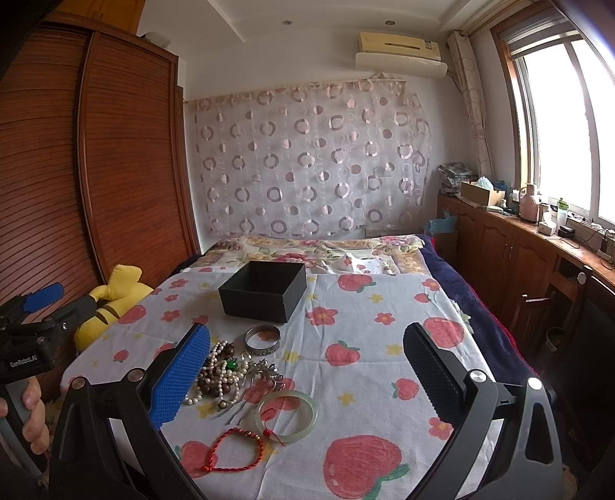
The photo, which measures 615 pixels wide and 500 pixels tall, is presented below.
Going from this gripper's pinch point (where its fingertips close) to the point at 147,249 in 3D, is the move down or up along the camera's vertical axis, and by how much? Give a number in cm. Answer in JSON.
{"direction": "up", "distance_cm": 9.1}

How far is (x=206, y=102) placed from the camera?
188.4cm

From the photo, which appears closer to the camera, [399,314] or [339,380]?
[339,380]

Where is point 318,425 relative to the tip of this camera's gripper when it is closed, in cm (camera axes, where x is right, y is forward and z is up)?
(1.2, 8.4, -14.5)

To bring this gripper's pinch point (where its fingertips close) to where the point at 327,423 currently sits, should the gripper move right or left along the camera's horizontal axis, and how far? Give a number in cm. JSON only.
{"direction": "right", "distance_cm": 2.2}

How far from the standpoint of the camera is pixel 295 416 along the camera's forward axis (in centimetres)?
22.6

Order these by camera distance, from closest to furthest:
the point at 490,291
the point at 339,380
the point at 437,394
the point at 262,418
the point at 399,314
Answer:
the point at 437,394 < the point at 262,418 < the point at 339,380 < the point at 399,314 < the point at 490,291

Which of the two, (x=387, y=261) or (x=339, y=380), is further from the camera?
(x=387, y=261)

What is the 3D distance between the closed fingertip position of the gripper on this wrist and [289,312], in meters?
0.28

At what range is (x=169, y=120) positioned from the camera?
1.09 metres

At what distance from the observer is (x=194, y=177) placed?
86.53 inches

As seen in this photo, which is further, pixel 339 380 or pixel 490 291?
pixel 490 291

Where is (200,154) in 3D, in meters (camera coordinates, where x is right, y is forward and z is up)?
(-1.099, 2.097, 1.094)

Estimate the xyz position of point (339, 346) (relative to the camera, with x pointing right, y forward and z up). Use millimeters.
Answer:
(50, 333, -128)

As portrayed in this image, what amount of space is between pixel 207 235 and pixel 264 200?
757 mm

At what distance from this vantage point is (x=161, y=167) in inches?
43.42

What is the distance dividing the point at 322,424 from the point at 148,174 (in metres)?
1.33

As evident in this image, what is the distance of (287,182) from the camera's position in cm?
216.8

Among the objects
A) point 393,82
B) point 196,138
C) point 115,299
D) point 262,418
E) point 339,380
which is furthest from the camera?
point 196,138

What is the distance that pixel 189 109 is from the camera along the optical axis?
1.91 m

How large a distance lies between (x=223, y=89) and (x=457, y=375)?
2.66 metres

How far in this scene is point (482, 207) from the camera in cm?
136.7

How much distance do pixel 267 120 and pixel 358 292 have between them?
208.0 cm

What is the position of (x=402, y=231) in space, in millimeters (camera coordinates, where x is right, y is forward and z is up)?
(954, 2201, 282)

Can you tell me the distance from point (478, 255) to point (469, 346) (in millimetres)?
1521

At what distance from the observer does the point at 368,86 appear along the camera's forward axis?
1723 millimetres

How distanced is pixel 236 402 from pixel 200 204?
2.44 m
